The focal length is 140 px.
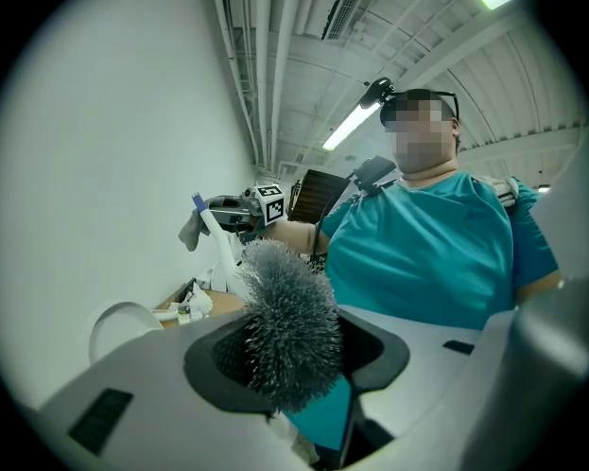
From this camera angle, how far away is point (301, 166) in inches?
131.20

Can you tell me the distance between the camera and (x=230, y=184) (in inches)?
73.68

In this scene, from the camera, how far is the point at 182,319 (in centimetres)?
51.8

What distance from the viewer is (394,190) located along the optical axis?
0.286 metres

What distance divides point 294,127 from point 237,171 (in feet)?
3.920

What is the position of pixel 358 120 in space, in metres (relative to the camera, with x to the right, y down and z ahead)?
(0.729, -1.317, 1.290)

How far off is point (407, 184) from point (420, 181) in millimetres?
31

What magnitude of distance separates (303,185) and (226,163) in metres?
2.950

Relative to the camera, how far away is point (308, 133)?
2178mm

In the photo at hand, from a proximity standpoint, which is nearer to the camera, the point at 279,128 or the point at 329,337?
the point at 329,337

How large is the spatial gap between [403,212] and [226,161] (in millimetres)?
1880

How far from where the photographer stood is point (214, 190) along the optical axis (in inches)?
54.42

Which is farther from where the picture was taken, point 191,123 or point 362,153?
point 362,153

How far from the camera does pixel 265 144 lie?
88.56 inches

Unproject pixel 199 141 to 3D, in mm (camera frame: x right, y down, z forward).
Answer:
(-742, -737, 873)

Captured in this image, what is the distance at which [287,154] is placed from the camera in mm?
2976

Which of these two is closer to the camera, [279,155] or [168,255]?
[168,255]

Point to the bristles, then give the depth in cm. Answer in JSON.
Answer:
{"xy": [289, 322], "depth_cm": 8.3}
